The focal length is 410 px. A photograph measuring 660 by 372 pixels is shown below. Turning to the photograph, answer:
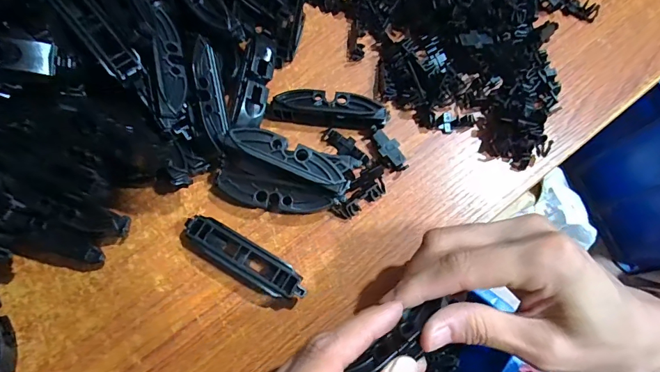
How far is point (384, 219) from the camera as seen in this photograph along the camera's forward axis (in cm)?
26.3

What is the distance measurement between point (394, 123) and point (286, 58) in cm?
8.9

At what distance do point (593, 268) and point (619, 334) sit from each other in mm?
28

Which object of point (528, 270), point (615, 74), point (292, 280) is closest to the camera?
point (528, 270)

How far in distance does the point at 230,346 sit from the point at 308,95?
0.536 feet

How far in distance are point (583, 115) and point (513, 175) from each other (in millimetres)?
69

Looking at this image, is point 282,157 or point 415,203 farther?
point 415,203

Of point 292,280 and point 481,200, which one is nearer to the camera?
point 292,280

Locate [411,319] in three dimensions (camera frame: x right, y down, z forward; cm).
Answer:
(3.8, 6.2, 19.1)

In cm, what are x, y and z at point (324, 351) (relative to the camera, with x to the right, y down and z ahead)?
(-0.2, 6.5, 16.1)

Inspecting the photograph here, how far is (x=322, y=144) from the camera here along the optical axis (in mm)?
278

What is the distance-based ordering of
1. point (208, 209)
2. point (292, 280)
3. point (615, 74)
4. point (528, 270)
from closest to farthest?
point (528, 270) → point (292, 280) → point (208, 209) → point (615, 74)

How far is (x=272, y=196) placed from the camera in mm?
252

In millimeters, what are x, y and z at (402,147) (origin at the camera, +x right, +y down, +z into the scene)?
(49, -26, 278)

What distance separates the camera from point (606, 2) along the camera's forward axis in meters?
0.307

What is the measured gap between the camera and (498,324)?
0.591 feet

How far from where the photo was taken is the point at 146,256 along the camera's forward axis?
0.838 ft

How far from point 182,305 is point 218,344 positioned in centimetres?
3.2

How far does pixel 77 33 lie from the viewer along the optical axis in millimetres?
232

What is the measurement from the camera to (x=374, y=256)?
0.256 meters

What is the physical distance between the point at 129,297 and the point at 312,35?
0.217 m

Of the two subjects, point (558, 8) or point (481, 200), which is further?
point (558, 8)

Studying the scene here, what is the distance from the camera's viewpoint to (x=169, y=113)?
0.229 meters
